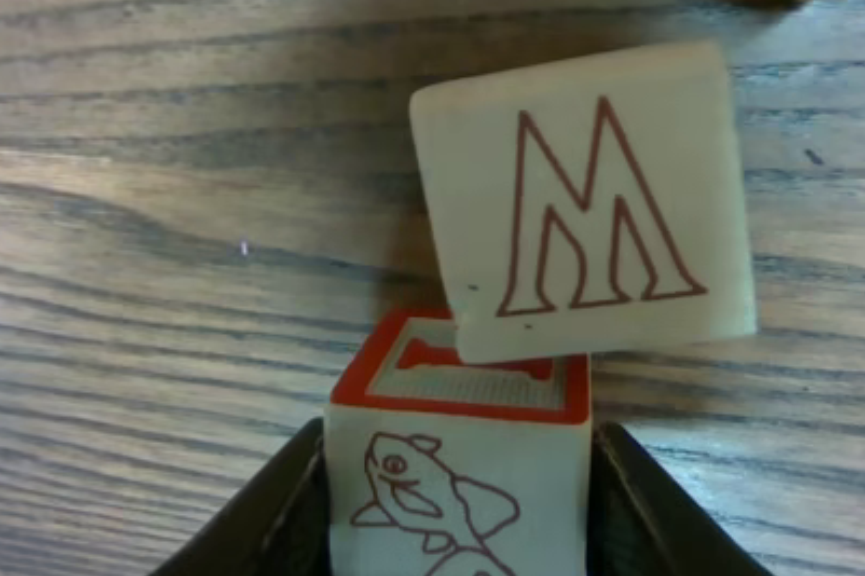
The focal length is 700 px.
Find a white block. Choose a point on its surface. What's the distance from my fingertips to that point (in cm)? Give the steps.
Where the fingertips would meet: pixel (460, 459), depth: about 9.5 cm
White block: pixel (581, 165), depth: about 6.7 cm
Forward = object depth - fingertip depth = 6.7 - 9.5 = -2.8 cm
Right of the fingertips: about 1.2 cm
Down from the fingertips: about -3.8 cm
Straight-line distance = sqrt(forward^2 + right^2 + down^2) = sqrt((-2.8)^2 + 1.2^2 + (-3.8)^2) = 4.9 cm
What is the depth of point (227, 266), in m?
0.110
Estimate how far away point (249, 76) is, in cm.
10.2
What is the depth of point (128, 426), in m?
0.120
